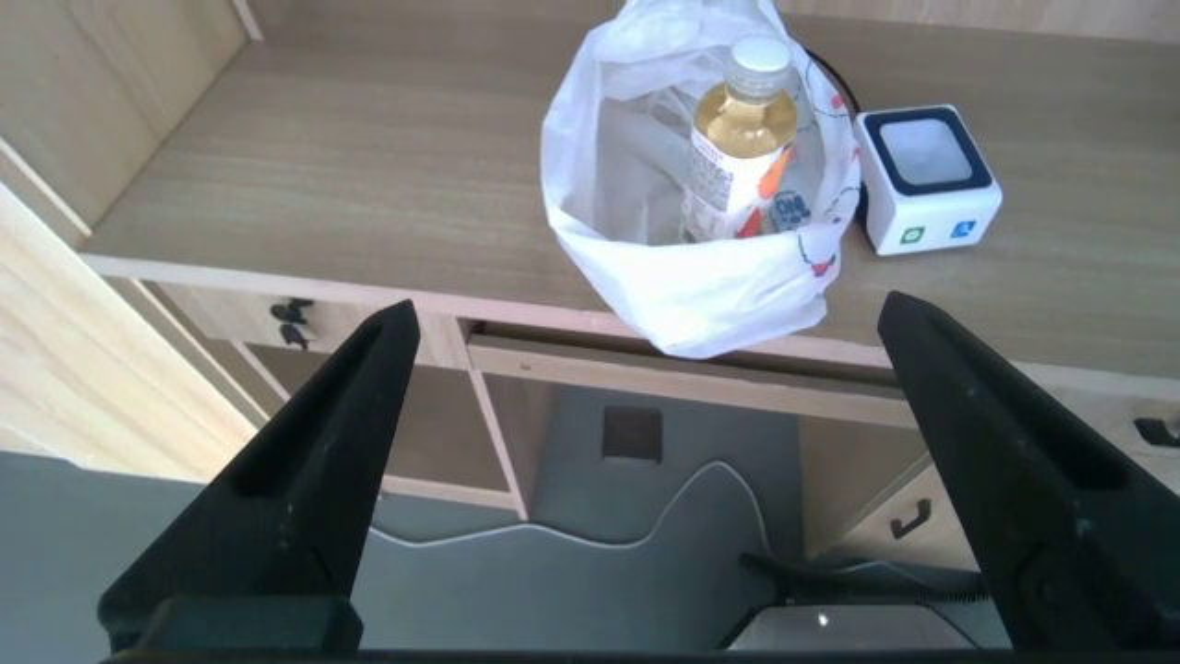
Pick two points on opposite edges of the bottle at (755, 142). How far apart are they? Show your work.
Real size ~ 6.6 cm
Edge pixels: (691, 135), (792, 147)
Apparent size = sqrt((792 - 691)**2 + (147 - 135)**2) = 102 px
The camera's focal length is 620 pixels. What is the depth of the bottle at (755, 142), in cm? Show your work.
Depth = focal length * real size / apparent size = 620 * 6.6 / 102 = 40.1 cm
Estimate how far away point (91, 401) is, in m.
0.787
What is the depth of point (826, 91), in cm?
49.7
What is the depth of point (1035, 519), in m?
0.084
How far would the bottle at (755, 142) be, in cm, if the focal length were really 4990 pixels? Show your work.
Depth = focal length * real size / apparent size = 4990 * 6.6 / 102 = 322.9 cm
